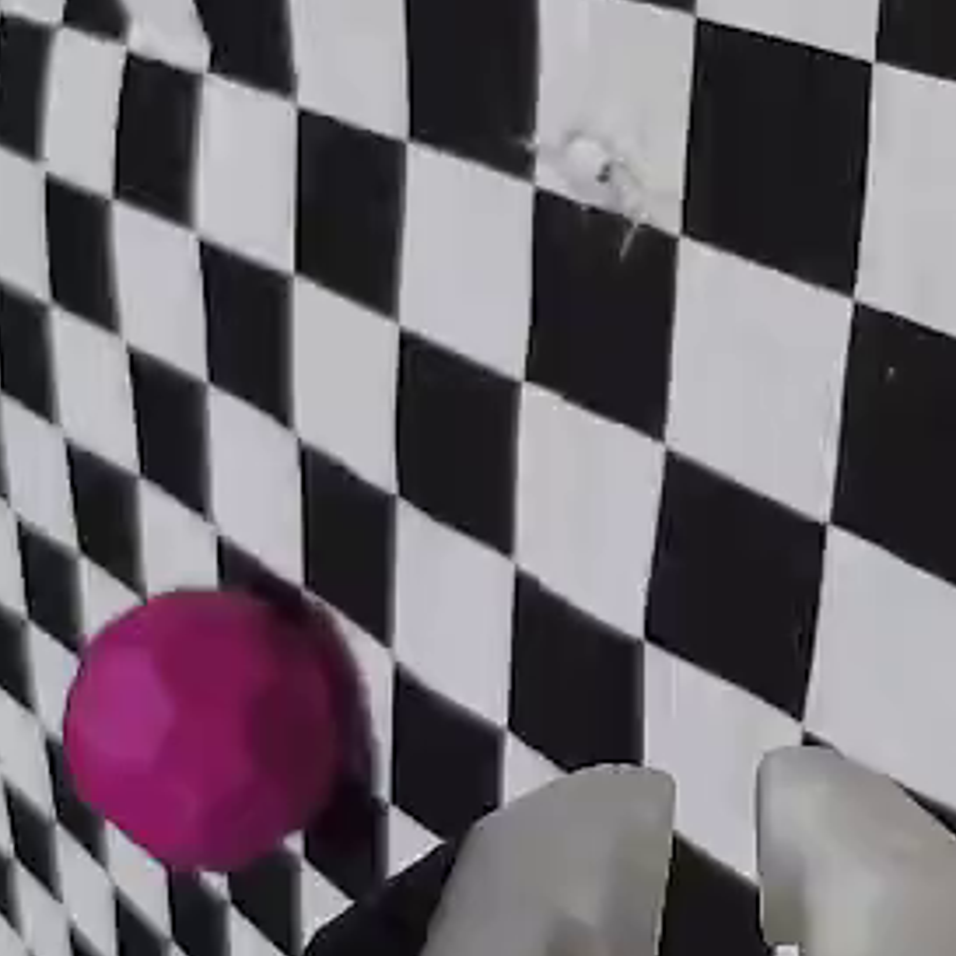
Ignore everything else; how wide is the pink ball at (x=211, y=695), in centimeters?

3.2

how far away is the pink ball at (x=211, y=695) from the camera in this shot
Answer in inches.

8.3

